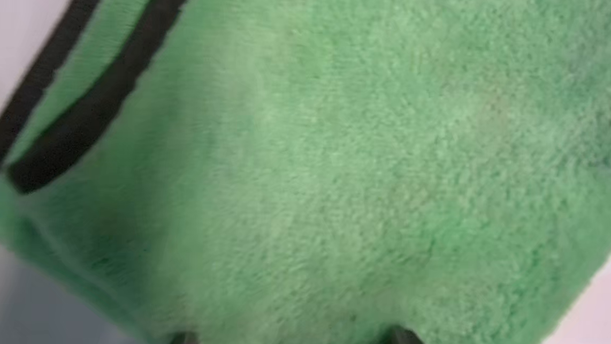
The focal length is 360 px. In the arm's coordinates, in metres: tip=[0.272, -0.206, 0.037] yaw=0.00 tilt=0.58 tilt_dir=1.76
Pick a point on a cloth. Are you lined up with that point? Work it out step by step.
Cloth: at (376, 122)
Going straight down, the gripper lands at: (298, 327)
Offset right in the image ≈ 0.022 m
Offset up in the image ≈ 0.051 m
Image right, in the arm's axes = (cos(yaw), sin(yaw)) = (cos(0.00), sin(0.00)) = (1.000, 0.000)
Image up, in the arm's axes = (-sin(yaw), cos(yaw)) = (0.000, 1.000)
Move = offset right × image right + offset up × image up = 0.022 × (1.000, 0.000) + 0.051 × (0.000, 1.000) = (0.022, 0.051) m
New position = tip + move = (0.272, -0.206) + (0.022, 0.051) = (0.294, -0.155) m
Length of the move = √(0.022² + 0.051²) = 0.056 m
Lined up (within 0.02 m)? 0.056 ≥ 0.02, so no
